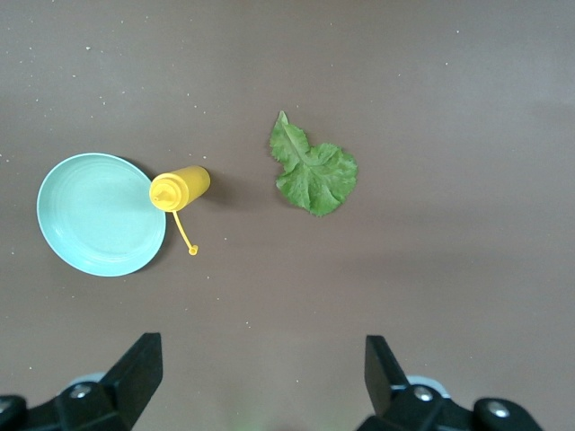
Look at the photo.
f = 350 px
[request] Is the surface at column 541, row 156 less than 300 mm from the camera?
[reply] no
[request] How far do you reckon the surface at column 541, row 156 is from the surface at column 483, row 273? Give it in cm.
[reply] Approximately 21.2 cm.
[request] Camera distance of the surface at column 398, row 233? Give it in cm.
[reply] Around 58.1 cm.
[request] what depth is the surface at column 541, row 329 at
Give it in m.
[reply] The camera is 0.626 m from the surface at column 541, row 329.
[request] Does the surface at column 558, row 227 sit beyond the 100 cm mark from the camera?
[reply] no
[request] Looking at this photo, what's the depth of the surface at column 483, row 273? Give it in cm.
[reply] It's 59.9 cm away.
